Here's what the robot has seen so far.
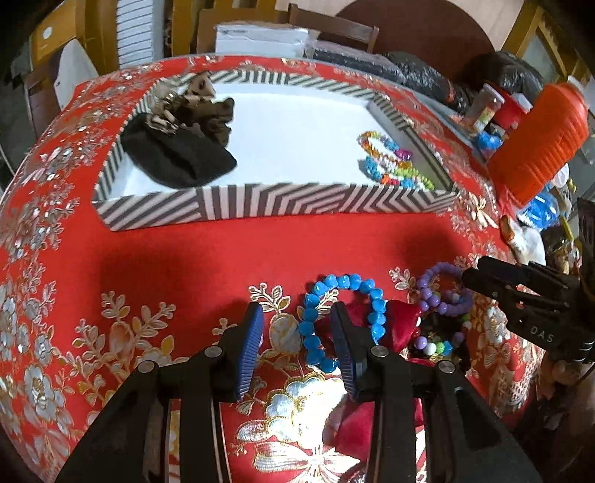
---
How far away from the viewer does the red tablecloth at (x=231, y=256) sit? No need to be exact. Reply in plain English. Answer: About 149 millimetres.
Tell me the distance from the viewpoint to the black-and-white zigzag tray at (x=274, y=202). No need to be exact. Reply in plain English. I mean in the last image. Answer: The depth is 152 millimetres.
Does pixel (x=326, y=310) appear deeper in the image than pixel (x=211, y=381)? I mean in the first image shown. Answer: yes
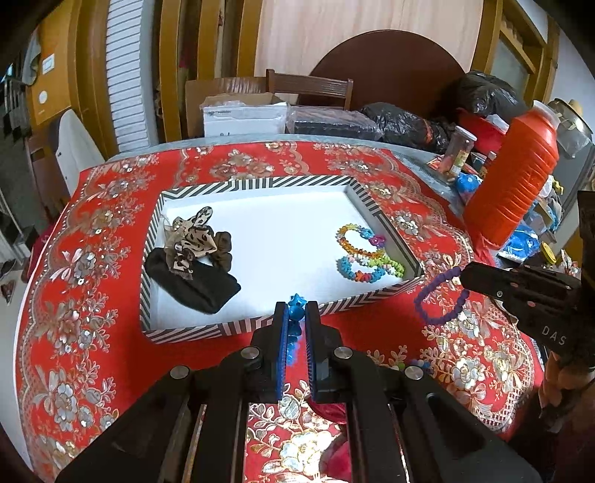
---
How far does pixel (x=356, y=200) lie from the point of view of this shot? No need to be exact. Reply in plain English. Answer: About 386 millimetres.
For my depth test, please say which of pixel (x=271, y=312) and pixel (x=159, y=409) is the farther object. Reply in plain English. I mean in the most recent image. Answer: I think pixel (x=271, y=312).
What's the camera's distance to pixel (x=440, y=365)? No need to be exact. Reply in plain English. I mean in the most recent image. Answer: Roughly 214 millimetres.
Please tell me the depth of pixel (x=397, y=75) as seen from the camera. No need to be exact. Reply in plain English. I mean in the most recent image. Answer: I'd say 888 millimetres.
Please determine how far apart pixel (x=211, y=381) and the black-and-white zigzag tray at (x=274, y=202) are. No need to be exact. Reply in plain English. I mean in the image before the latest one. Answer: approx 118 millimetres
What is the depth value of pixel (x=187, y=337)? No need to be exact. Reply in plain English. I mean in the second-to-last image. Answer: It's 117 millimetres away.
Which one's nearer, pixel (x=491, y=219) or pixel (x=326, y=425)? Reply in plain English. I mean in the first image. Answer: Pixel (x=326, y=425) is in front.
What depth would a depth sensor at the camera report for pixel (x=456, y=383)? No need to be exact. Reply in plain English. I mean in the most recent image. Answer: Somewhere near 196 millimetres.
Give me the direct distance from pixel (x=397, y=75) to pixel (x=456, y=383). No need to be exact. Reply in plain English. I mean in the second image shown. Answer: I'd say 1359 millimetres.
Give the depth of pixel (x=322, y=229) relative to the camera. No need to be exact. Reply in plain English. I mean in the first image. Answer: 176 millimetres or so.
